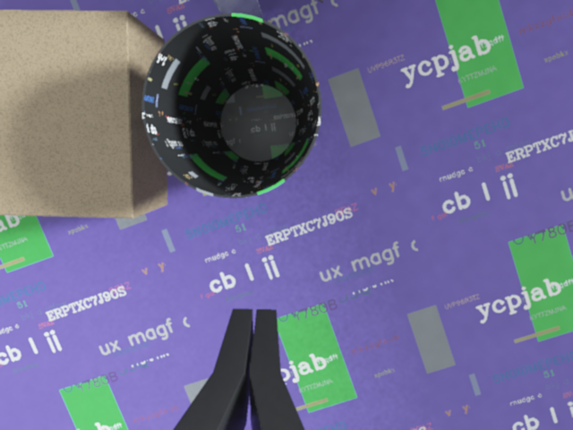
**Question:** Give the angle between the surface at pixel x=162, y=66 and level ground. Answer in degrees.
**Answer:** 89°.

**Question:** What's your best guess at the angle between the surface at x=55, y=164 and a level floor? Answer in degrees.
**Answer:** 0°.

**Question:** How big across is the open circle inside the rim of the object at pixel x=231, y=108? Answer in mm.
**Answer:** 81 millimetres.

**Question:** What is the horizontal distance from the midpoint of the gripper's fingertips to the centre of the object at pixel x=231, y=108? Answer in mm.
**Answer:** 78 millimetres.

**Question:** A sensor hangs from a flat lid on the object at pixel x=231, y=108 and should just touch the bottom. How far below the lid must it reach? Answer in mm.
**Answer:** 123 millimetres.

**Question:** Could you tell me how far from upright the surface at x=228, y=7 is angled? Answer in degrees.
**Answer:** 0°.

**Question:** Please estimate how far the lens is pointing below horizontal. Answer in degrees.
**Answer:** 82°.

